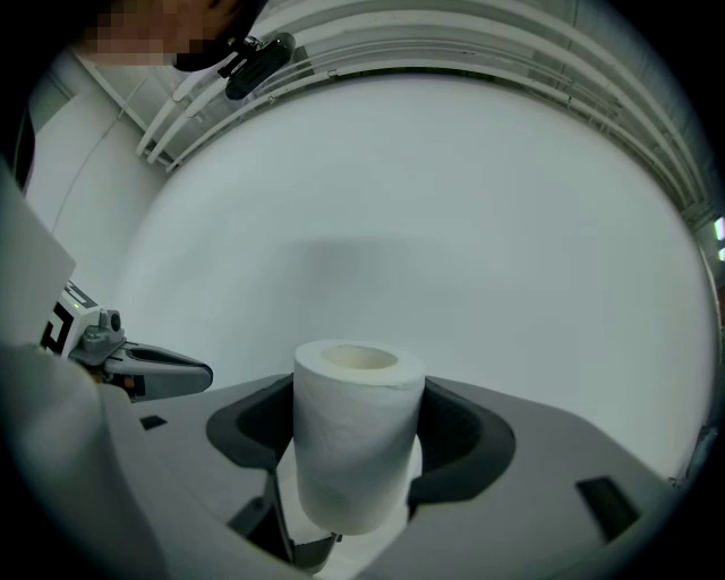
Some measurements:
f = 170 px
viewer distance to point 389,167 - 25 cm.
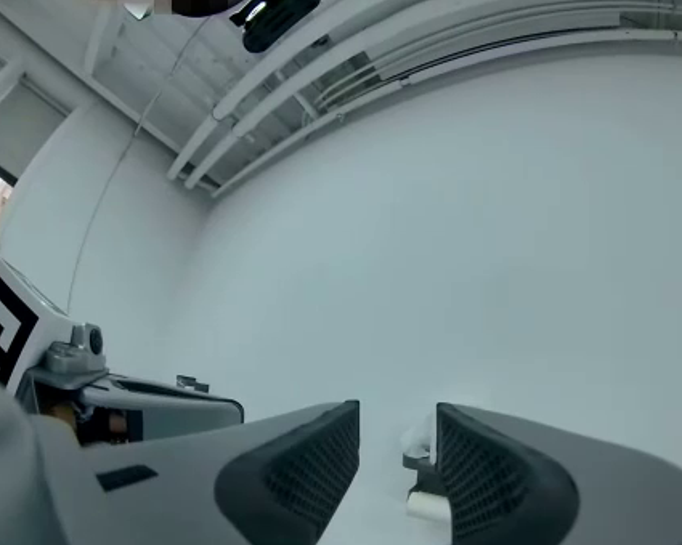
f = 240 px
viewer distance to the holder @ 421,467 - 32 cm.
